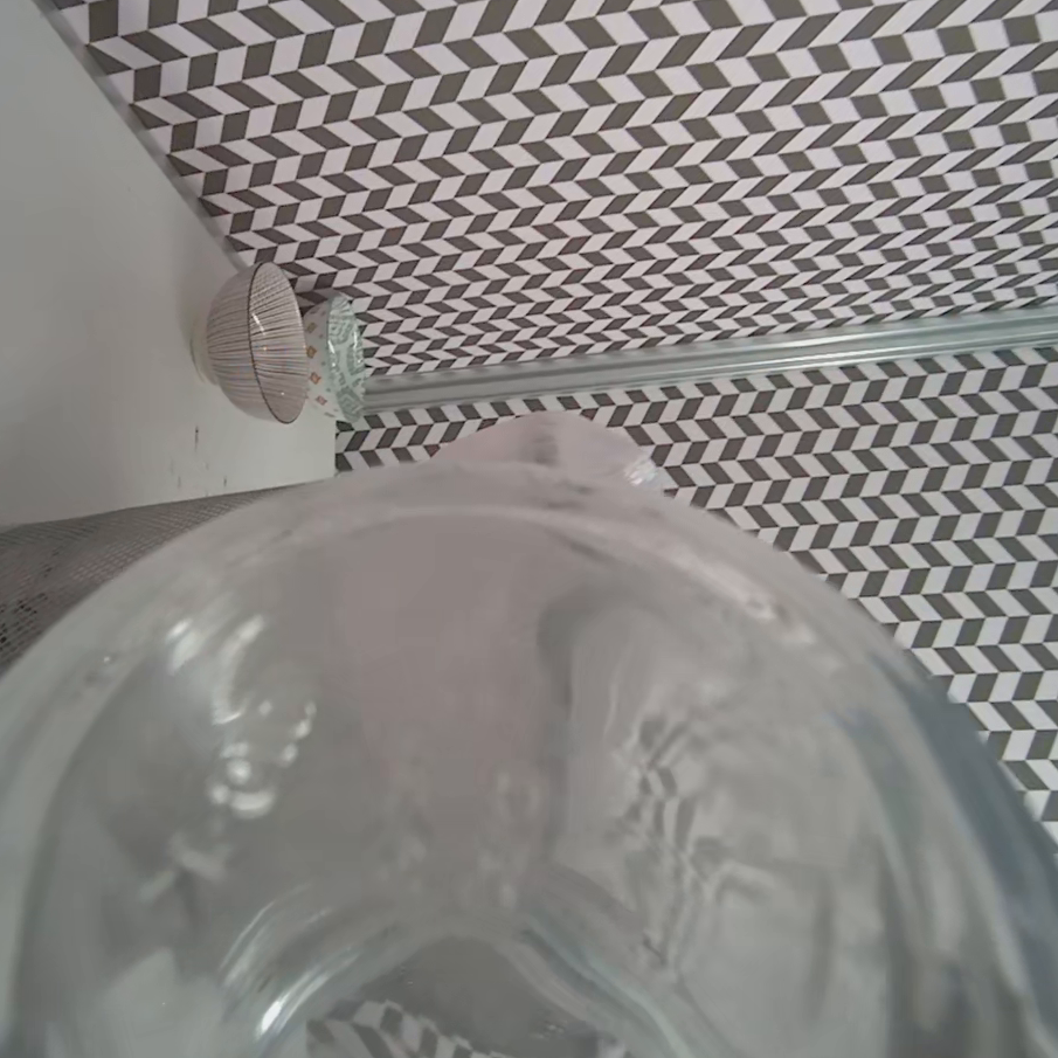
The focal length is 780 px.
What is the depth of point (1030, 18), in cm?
46.9
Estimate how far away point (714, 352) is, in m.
0.833
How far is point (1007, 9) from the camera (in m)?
0.463
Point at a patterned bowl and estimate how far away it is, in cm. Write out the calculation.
Location: (248, 348)
Edge pixels: (197, 354), (304, 339)
Size in pixels = √((304 − 197)² + (354 − 339)²) = 108 px
Physical size ≈ 8.3 cm
Distance from the camera = focal length × physical size / size in pixels = 780 × 8.3 / 108 = 59.9 cm
